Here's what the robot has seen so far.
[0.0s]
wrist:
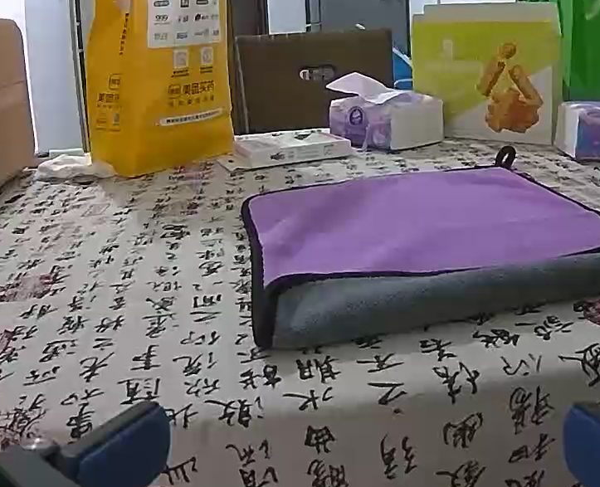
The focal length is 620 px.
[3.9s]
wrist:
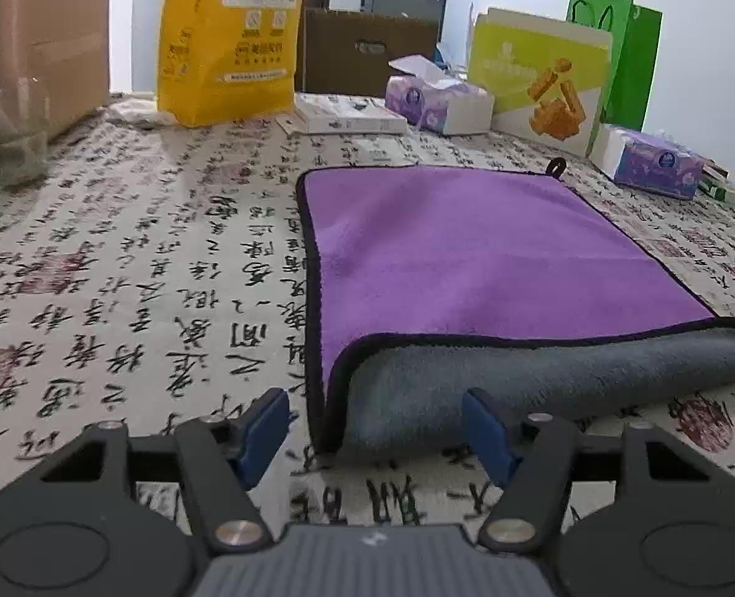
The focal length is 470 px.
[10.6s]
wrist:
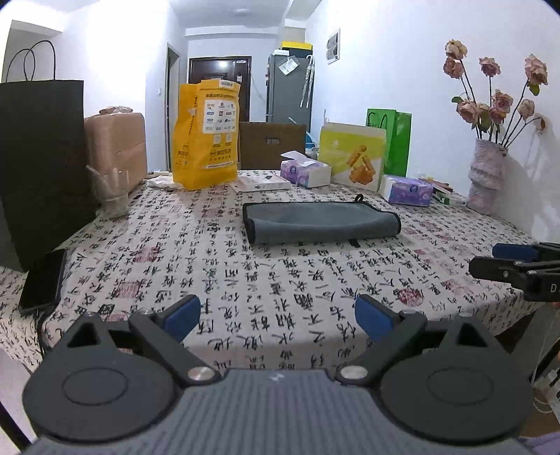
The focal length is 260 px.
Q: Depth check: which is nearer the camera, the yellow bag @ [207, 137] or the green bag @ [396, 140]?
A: yellow bag
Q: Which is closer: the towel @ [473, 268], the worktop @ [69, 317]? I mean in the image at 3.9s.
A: worktop
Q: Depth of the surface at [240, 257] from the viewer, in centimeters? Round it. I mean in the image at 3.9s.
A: 29
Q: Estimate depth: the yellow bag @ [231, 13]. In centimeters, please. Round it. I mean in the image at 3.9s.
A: 46
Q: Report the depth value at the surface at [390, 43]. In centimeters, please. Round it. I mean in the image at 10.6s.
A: 120
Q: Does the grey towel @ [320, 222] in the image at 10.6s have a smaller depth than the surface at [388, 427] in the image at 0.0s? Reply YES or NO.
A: NO.
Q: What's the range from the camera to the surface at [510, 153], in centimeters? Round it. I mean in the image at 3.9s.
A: 56
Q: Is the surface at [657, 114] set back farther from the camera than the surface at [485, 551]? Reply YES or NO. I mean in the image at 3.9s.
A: YES.
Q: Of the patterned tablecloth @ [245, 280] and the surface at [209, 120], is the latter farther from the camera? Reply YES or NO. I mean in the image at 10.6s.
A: YES.
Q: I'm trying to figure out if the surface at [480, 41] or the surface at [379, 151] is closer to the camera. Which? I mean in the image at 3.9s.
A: surface at [379, 151]
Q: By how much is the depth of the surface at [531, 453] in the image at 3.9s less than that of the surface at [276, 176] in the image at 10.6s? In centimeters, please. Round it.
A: 69
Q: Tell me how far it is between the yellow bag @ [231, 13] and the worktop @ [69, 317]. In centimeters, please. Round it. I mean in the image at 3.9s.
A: 43
